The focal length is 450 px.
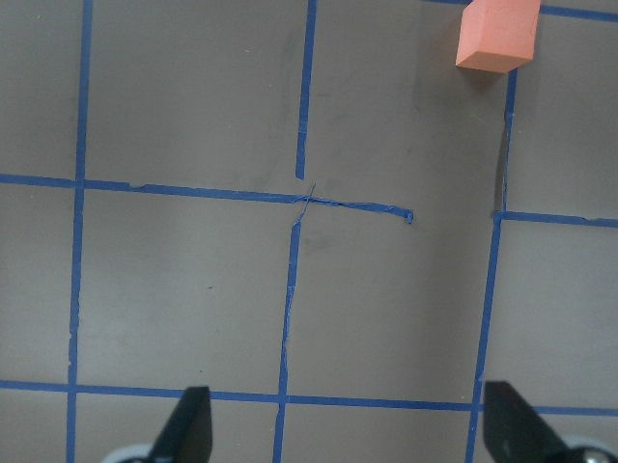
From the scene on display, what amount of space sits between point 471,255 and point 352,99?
22.9 cm

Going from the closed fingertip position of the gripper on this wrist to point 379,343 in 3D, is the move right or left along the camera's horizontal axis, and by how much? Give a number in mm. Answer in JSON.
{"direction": "right", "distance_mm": 71}

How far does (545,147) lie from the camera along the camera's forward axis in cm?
52.5

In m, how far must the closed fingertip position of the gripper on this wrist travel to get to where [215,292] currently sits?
0.38

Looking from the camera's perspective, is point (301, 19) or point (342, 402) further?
point (342, 402)

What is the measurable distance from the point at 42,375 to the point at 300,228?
0.34m

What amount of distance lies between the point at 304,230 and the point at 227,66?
202 mm

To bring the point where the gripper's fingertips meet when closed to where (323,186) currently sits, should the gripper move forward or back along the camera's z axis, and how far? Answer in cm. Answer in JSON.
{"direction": "forward", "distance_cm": 35.4}

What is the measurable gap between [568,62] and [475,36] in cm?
14.0

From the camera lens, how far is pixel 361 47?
0.50 metres

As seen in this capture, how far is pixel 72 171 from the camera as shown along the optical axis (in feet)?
1.63

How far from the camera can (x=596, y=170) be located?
20.91 inches

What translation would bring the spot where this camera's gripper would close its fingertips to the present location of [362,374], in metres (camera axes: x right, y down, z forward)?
(0.050, 0.111, 0.375)

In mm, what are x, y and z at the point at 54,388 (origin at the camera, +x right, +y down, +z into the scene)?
(-295, 179, 516)

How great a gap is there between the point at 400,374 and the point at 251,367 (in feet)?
0.58

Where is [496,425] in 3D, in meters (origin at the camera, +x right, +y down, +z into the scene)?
(0.056, 0.058, 0.135)

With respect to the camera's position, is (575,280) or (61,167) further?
(575,280)

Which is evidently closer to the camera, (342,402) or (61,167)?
(61,167)

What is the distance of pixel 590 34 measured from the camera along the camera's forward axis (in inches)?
20.40

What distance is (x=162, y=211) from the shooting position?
1.663ft

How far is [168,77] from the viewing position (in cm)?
49.5

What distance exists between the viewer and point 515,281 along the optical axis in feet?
1.76

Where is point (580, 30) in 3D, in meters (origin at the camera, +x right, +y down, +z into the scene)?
(0.314, -0.236, 0.517)

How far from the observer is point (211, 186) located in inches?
19.99

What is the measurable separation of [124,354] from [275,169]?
0.28m
